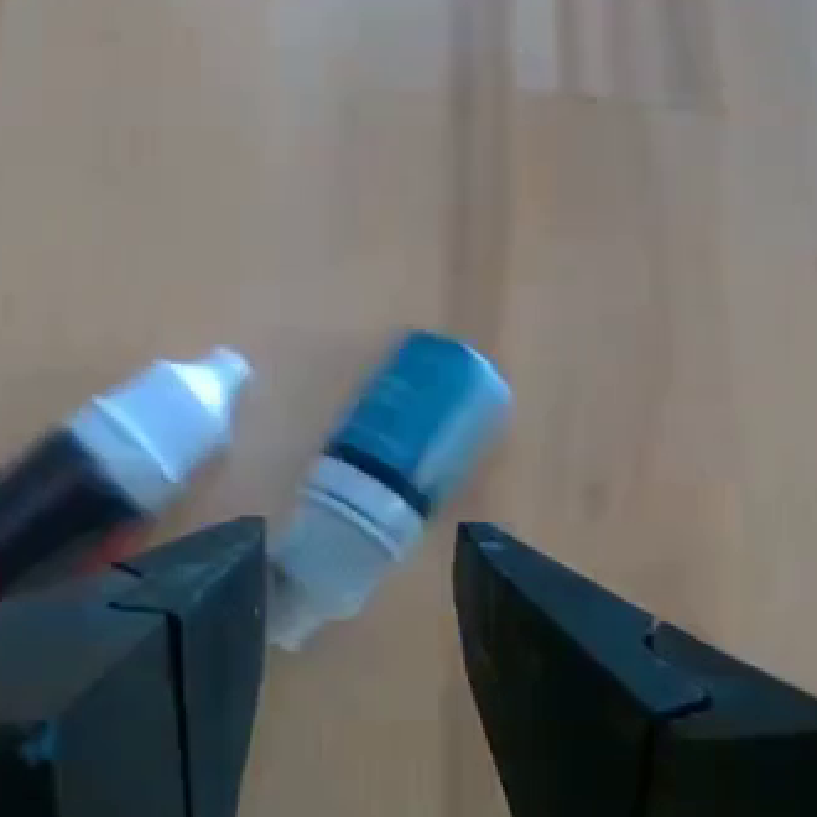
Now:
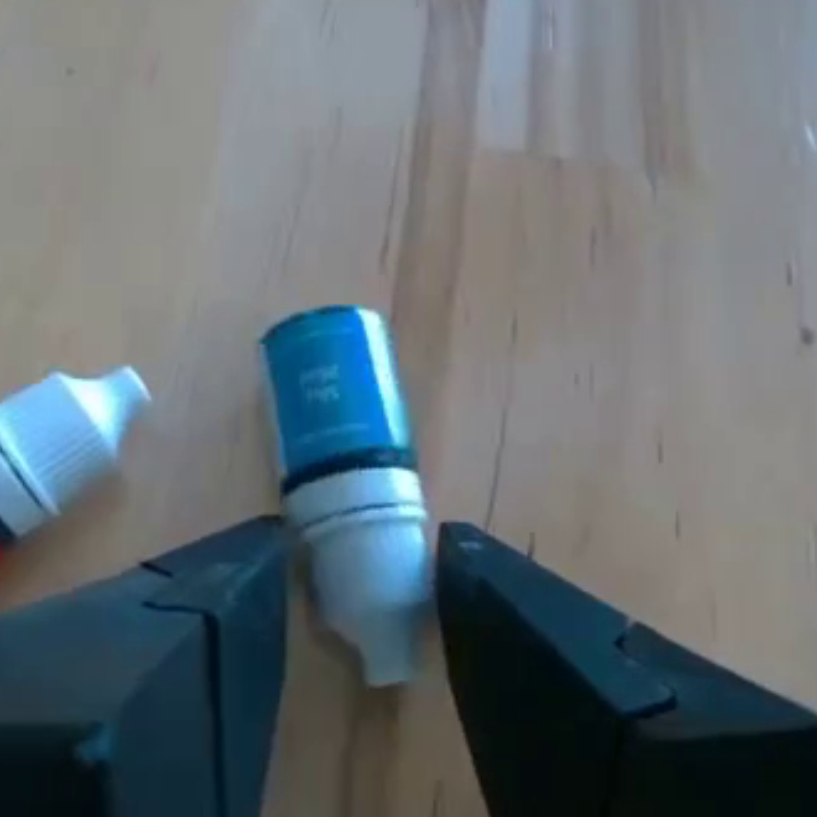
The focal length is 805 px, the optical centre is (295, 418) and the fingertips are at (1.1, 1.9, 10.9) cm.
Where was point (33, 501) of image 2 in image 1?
[160, 480]
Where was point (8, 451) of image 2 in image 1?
[133, 440]
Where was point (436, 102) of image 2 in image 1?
[472, 44]
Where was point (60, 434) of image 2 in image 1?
[176, 417]
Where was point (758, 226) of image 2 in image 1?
[780, 151]
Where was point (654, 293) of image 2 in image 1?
[688, 227]
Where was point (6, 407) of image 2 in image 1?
[125, 399]
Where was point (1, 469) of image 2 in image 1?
[128, 456]
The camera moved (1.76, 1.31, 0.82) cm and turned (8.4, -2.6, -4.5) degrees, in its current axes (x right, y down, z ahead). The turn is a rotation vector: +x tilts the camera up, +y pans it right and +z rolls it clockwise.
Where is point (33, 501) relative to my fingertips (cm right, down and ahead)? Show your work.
Same point in image 1: (160, 480)
Lens distortion: small
Without the rotation = (160, 480) rotated by (-8.4, 2.6, 4.5) degrees = (186, 590)
Shift in x = 186 - 33 = 153 px
Pixels from centre = 186 - 295 = -109 px
Depth = (focal length × move right - pixels from centre × move ahead) / shift = (805 × 1.76 - (-109) × 0.82) / 153 = (1416.8 - (-89.38)) / 153 = 1506.18 / 153 = 9.8 cm
Right of the camera = (x - centre x) × depth / focal length = (33 - 295) × 9.8 / 805 = -3.2 cm
Down from the camera = (y - centre y) × depth / focal length = (501 - 418) × 9.8 / 805 = 1.0 cm
Offset = (right, down, depth) - fingertips = (-3.2, 1.0, 9.8) - (1.1, 1.9, 10.9) = (-4.3, -0.9, -1.1) cm
Would the fingertips close on that exact spot? maybe
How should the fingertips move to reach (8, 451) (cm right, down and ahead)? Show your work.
Same point in image 1: (133, 440)
Lens distortion: small
Without the rotation = (133, 440) rotated by (-8.4, 2.6, 4.5) degrees = (163, 547)
Shift in x = 163 - 8 = 155 px
Pixels from centre = 163 - 295 = -132 px
Depth = (focal length × move right - pixels from centre × move ahead) / shift = (805 × 1.76 - (-132) × 0.82) / 155 = (1416.8 - (-108.24)) / 155 = 1525.04 / 155 = 9.8 cm
Right of the camera = (x - centre x) × depth / focal length = (8 - 295) × 9.8 / 805 = -3.5 cm
Down from the camera = (y - centre y) × depth / focal length = (451 - 418) × 9.8 / 805 = 0.4 cm
Offset = (right, down, depth) - fingertips = (-3.5, 0.4, 9.8) - (1.1, 1.9, 10.9) = (-4.6, -1.5, -1.1) cm
Would the fingertips close on that exact spot? maybe
